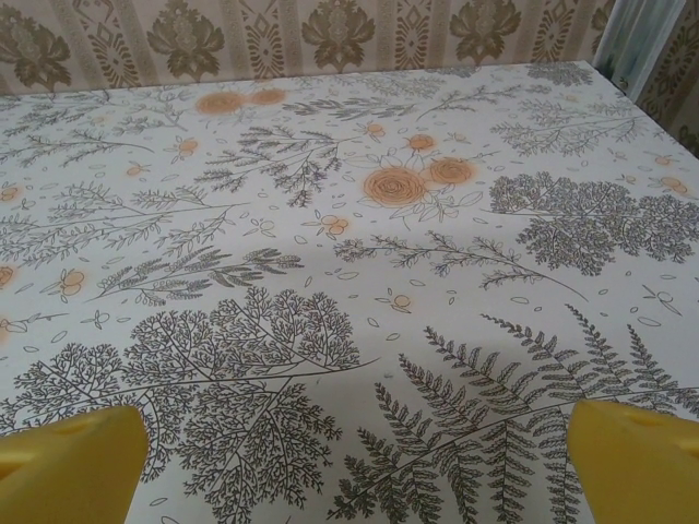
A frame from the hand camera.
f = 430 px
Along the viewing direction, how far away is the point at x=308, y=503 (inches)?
~6.0in
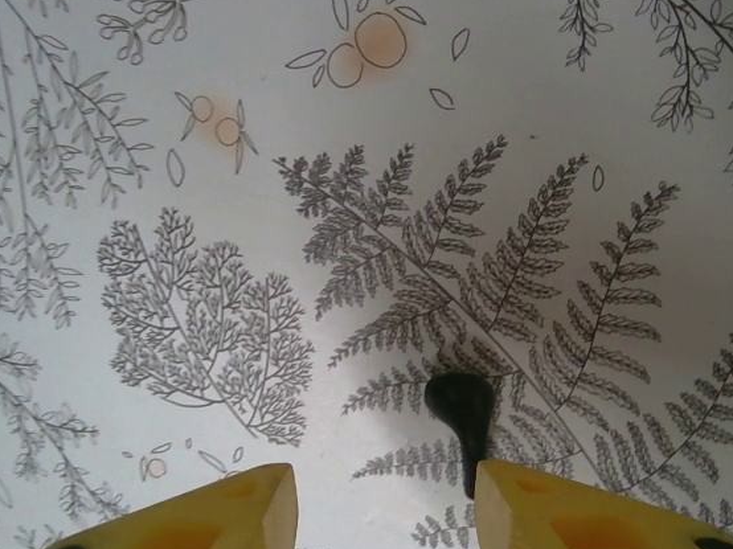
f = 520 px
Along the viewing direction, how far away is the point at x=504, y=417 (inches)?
~4.9in
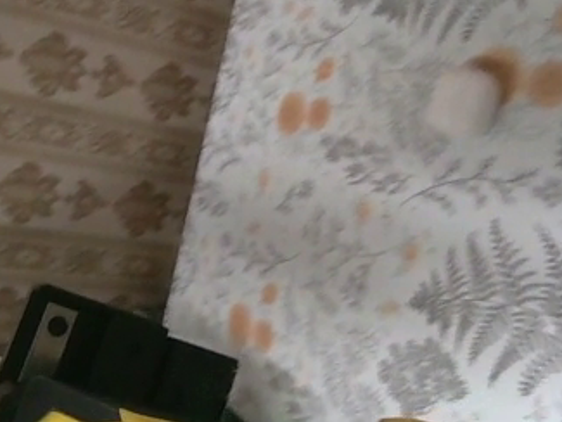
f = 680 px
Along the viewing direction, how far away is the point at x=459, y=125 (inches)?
~17.2in
